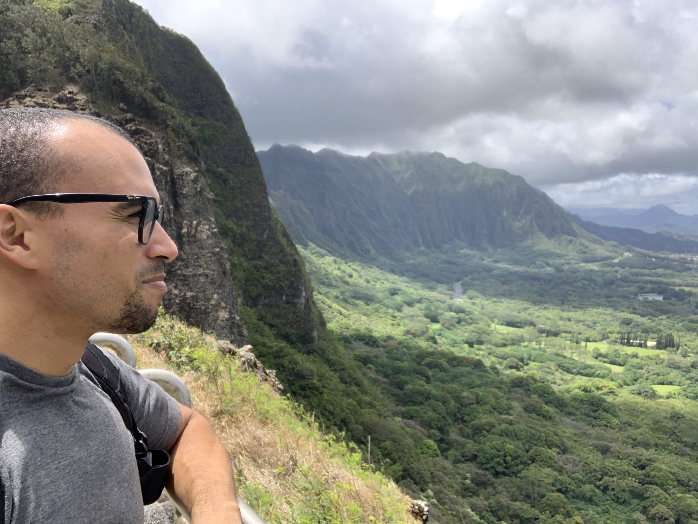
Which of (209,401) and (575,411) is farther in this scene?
(575,411)

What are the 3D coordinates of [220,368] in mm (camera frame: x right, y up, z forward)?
(-1727, -1431, 5359)

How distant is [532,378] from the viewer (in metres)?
62.2

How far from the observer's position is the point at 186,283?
824 inches

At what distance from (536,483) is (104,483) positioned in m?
43.0

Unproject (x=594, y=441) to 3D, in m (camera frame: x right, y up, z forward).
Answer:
(27.93, -20.38, 45.53)

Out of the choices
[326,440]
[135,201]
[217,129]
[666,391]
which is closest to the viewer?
[135,201]

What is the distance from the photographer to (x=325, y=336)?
4747cm

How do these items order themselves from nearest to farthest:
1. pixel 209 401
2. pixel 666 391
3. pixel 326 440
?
pixel 209 401, pixel 326 440, pixel 666 391

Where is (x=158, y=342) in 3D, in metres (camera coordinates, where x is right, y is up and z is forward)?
(-2.91, -1.23, 6.09)

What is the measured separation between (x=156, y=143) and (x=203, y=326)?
33.3 feet

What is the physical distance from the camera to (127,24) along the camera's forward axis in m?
34.5

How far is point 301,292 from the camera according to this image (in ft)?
141

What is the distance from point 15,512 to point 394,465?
2455 centimetres

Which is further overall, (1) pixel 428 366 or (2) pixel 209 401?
(1) pixel 428 366

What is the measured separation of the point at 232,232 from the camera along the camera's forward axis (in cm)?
3766

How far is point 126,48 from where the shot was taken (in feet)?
94.3

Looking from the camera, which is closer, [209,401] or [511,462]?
[209,401]

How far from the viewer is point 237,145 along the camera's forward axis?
4509cm

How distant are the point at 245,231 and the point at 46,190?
40164 mm

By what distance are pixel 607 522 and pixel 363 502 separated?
3728cm

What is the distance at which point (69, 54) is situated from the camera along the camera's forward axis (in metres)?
19.3

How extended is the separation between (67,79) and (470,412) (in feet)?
155
